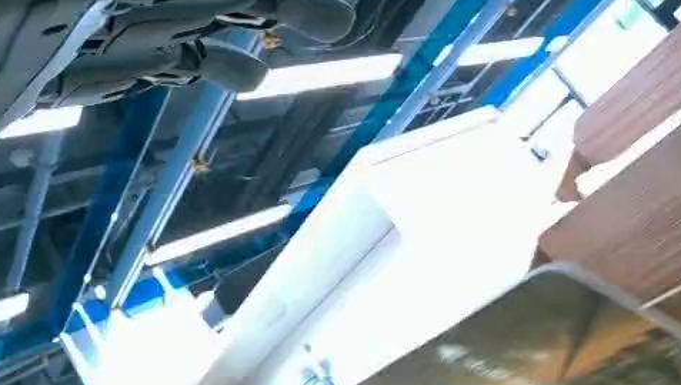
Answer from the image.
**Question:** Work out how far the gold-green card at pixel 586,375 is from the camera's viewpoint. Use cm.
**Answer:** 9.0 cm

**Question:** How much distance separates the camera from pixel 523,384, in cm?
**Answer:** 9.6 cm

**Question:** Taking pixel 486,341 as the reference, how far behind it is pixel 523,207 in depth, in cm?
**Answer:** 44.1 cm

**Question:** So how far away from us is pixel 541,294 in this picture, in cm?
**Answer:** 7.9 cm

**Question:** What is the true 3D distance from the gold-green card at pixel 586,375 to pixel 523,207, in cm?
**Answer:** 45.6 cm

